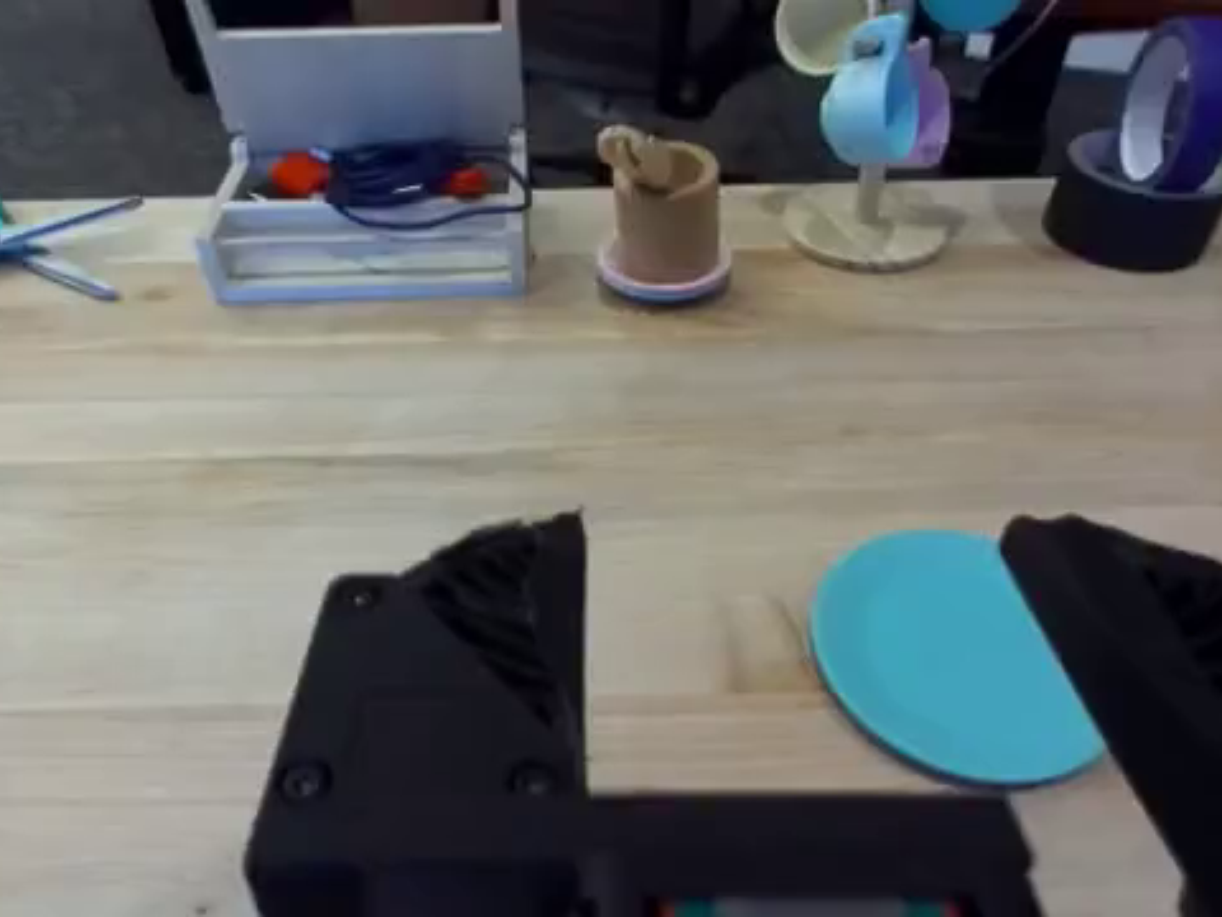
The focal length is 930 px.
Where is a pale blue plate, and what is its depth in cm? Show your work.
Location: (940, 673)
Opposite edges: (871, 541), (1003, 785)
Size in the image = sqrt((1003 - 871)^2 + (785 - 541)^2) = 277 px
True size ≈ 10.9 cm
Depth = focal length * true size / size in the image = 930 * 10.9 / 277 = 36.6 cm
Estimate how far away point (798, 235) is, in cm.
57.8
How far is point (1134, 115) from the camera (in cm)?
56.7
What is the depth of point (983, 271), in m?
0.56
